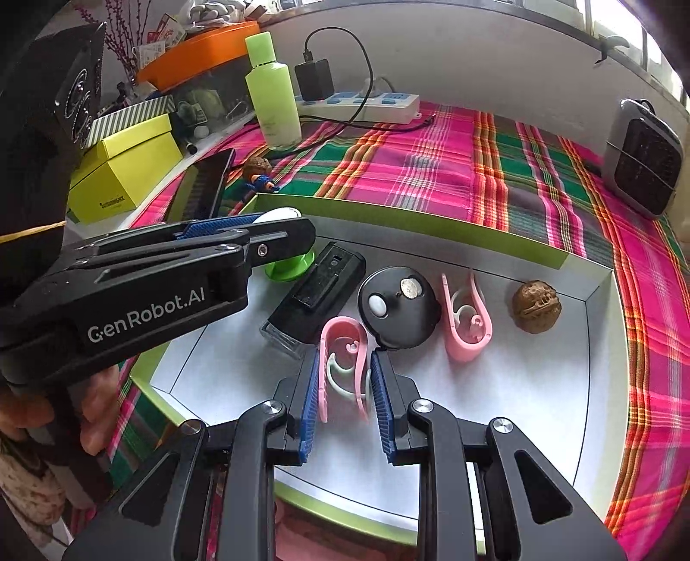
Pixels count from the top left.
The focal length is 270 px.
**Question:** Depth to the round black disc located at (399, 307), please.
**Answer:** 123 mm

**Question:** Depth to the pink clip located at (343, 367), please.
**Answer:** 119 mm

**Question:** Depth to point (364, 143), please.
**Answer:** 262 mm

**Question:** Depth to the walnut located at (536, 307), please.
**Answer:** 106 mm

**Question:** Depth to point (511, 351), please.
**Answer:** 118 mm

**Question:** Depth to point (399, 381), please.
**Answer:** 92 mm

